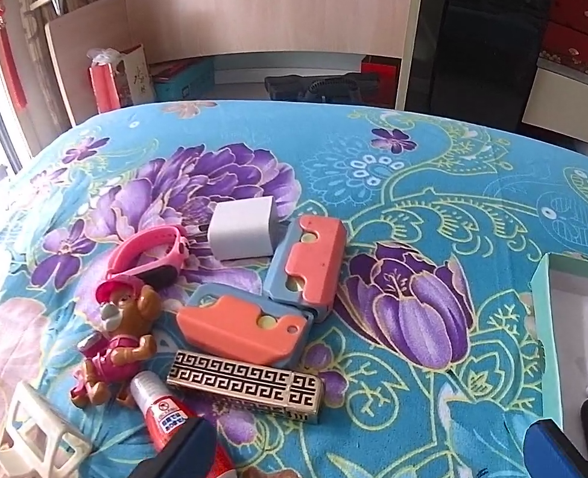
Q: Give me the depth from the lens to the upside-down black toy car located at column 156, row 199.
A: Not found
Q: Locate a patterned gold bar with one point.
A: column 246, row 384
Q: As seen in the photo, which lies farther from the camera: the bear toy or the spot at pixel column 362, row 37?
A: The spot at pixel column 362, row 37
